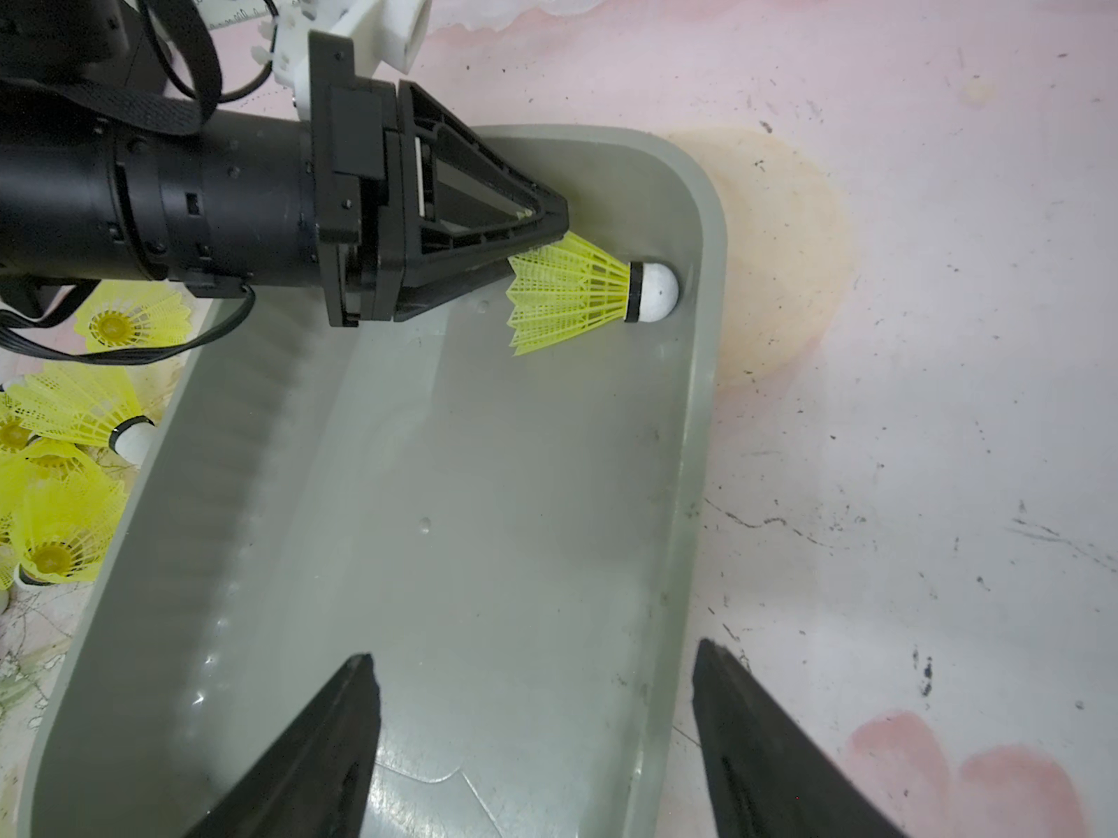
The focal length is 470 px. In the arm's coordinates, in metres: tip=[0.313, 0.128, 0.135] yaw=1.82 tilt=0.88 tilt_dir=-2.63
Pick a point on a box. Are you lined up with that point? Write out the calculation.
Box: at (484, 522)
Spot straight below the gripper: (615, 642)
Error right in the picture ~ -0.062 m
Error up in the picture ~ 0.050 m
Picture right, in the arm's axes = (cos(yaw), sin(yaw)) = (cos(1.82), sin(1.82)) = (-0.247, 0.969)
Picture up, in the arm's axes = (-sin(yaw), cos(yaw)) = (-0.969, -0.247)
Move = error right * picture right + error up * picture up = -0.062 * (-0.247, 0.969) + 0.050 * (-0.969, -0.247) = (-0.033, -0.072) m
New position = tip + move = (0.313, 0.128) + (-0.033, -0.072) = (0.280, 0.056) m
Distance to move = sqrt((-0.033)**2 + (-0.072)**2) = 0.079 m
Lined up (within 0.02 m)? 0.079 >= 0.02, so no
